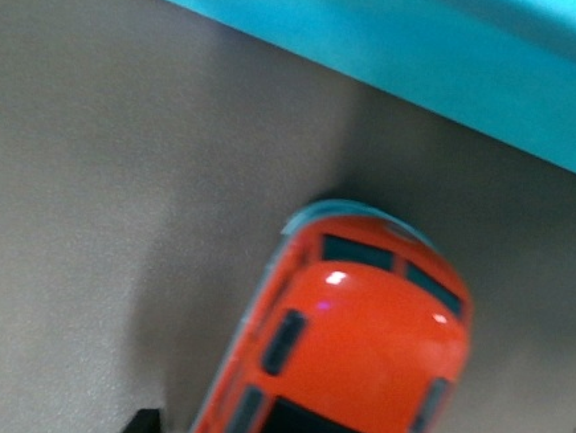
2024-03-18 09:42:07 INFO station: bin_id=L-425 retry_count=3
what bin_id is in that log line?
L-425

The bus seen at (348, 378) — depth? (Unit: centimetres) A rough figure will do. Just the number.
10

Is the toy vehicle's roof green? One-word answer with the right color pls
Red

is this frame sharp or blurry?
Somewhat blurry

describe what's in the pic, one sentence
A red toy vehicle with dark windows sits on a grey surface, cut off at the bottom of the frame, with a bright blue object along the top right.

